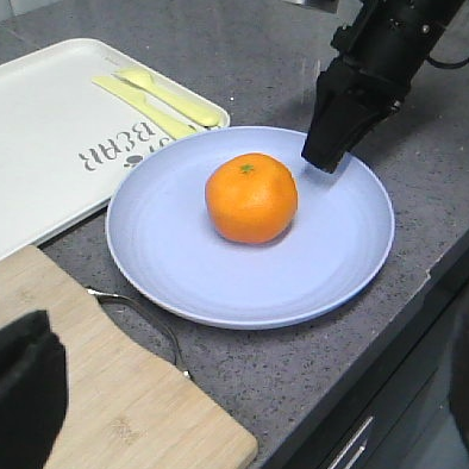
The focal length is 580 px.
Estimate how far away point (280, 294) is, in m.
0.43
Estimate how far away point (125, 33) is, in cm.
73.6
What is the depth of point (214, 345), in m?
0.41
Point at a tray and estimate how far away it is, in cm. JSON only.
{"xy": [12, 152], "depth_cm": 55.2}
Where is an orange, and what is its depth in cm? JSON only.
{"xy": [250, 192], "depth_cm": 43.2}
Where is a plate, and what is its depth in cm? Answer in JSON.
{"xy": [216, 281], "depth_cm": 44.1}
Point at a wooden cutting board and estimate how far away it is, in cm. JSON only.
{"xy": [147, 450], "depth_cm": 33.3}
